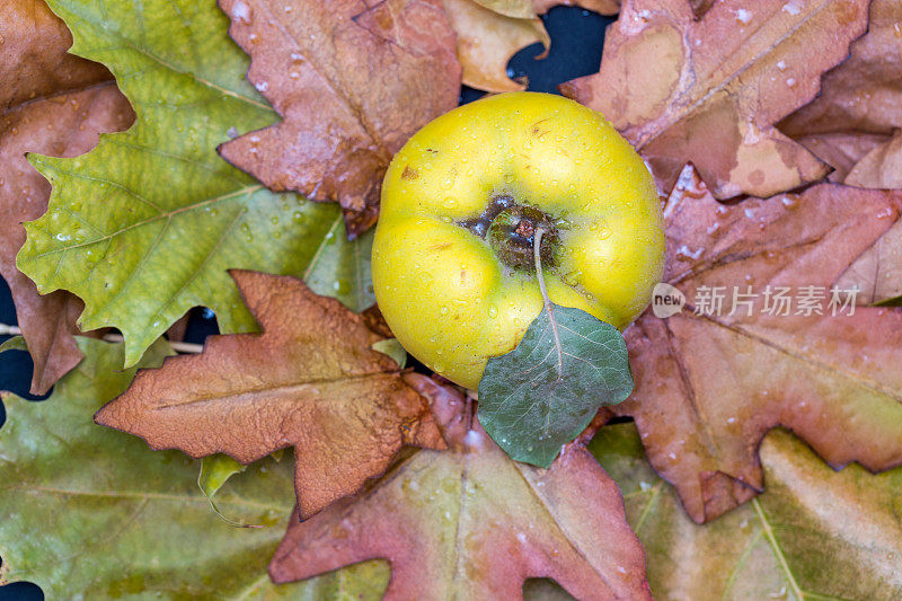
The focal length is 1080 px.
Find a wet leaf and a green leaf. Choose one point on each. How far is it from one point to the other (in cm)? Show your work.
Wet leaf: at (282, 394), depth ≈ 34.0 cm
Green leaf: at (553, 383), depth ≈ 32.0 cm
Offset across the image ≈ 8.4 cm
Depth offset = 34.0 - 32.0 = 2.0 cm
Total distance = √(offset across the image² + depth offset²) = √(8.4² + 2.0²) = 8.6 cm
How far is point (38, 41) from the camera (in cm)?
34.9
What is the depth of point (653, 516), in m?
0.36
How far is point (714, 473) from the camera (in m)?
0.35
